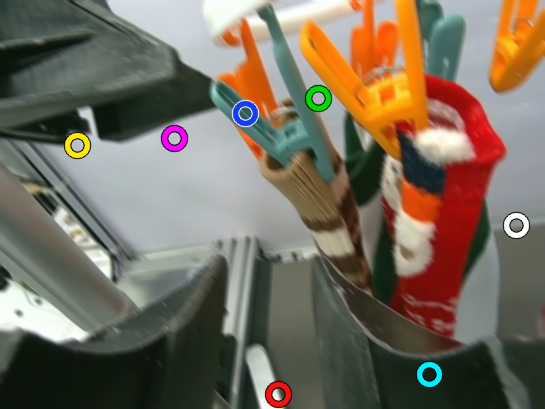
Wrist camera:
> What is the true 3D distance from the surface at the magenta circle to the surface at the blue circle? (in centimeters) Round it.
47 cm
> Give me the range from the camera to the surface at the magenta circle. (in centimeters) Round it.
59 cm
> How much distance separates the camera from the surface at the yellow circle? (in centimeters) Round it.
61 cm
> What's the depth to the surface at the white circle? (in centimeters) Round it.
58 cm
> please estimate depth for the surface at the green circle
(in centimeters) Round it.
53 cm
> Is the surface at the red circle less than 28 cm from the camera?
nope
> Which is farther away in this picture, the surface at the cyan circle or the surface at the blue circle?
the surface at the blue circle
